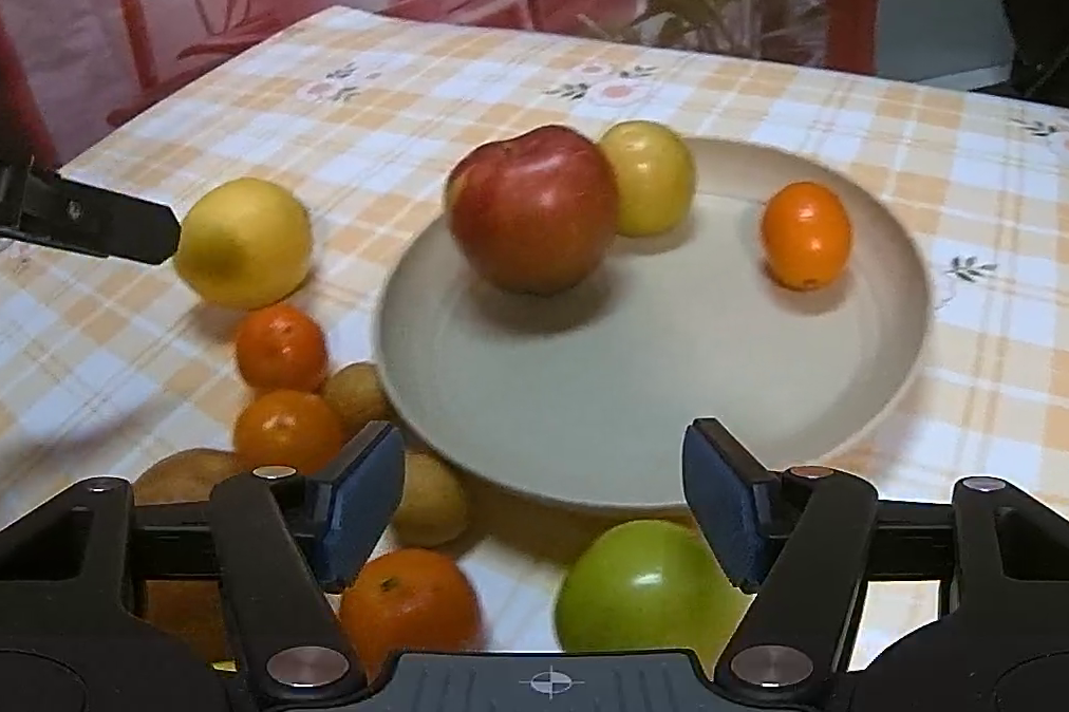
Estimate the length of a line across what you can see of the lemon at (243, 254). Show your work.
True span ≈ 5.7 cm
Opposite edges: (230, 311), (262, 180)
Span in pixels = √((262 - 230)² + (311 - 180)²) = 135 px
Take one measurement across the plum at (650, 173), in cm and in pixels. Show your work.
True span ≈ 4.7 cm
Opposite edges: (639, 121), (664, 235)
Span in pixels = √((664 - 639)² + (235 - 121)²) = 117 px
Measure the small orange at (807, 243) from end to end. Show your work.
True span ≈ 4.1 cm
Opposite edges: (807, 182), (807, 293)
Span in pixels = 293 - 182 = 111 px
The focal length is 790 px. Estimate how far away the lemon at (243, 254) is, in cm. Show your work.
Distance from the camera = focal length · true span / span in pixels = 790 · 5.7 / 135 = 33.4 cm
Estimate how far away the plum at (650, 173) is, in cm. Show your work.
Distance from the camera = focal length · true span / span in pixels = 790 · 4.7 / 117 = 31.7 cm
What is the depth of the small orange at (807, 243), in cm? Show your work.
Distance from the camera = focal length · true span / span in pixels = 790 · 4.1 / 111 = 29.2 cm
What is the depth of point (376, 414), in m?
0.250
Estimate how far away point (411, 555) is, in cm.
18.9
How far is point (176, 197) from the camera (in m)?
0.437
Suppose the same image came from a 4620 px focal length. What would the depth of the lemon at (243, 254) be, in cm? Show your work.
Distance from the camera = focal length · true span / span in pixels = 4620 · 5.7 / 135 = 195.1 cm
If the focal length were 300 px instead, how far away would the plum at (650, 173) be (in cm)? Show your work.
Distance from the camera = focal length · true span / span in pixels = 300 · 4.7 / 117 = 12.1 cm
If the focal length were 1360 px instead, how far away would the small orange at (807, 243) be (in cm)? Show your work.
Distance from the camera = focal length · true span / span in pixels = 1360 · 4.1 / 111 = 50.2 cm
